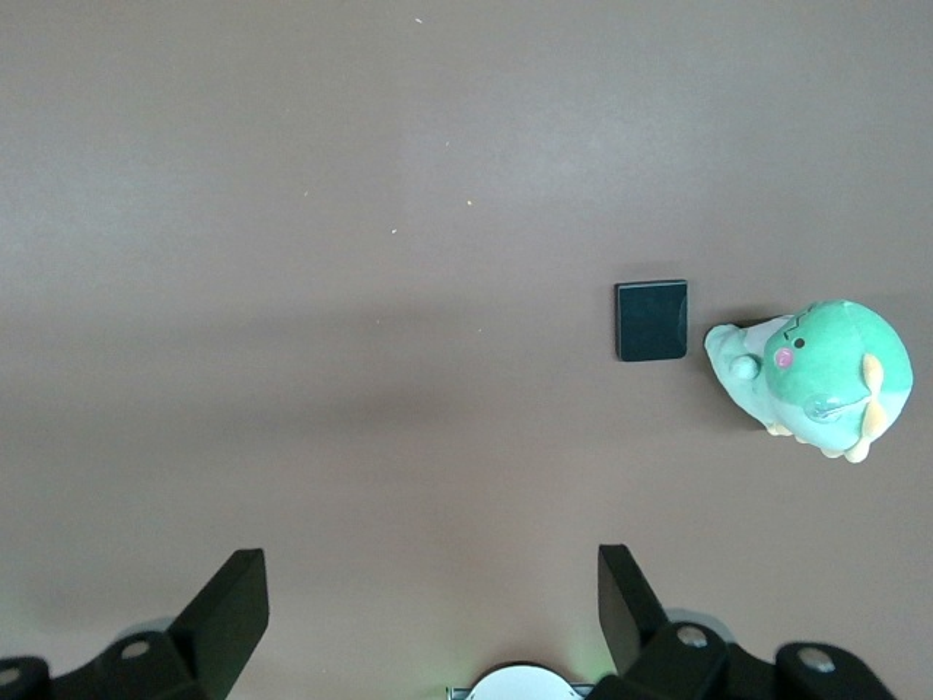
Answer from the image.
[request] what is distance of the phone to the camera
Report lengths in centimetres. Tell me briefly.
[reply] In camera coordinates, the phone has a depth of 58.8 cm.
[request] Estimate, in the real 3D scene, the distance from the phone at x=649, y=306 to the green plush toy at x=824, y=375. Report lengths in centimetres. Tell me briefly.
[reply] The distance from the phone at x=649, y=306 to the green plush toy at x=824, y=375 is 18.9 cm.
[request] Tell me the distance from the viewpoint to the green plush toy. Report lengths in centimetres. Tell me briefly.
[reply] The camera sees the green plush toy at a depth of 43.5 cm.
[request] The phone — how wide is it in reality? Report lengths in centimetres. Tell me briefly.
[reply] The real width of the phone is roughly 7.1 cm.
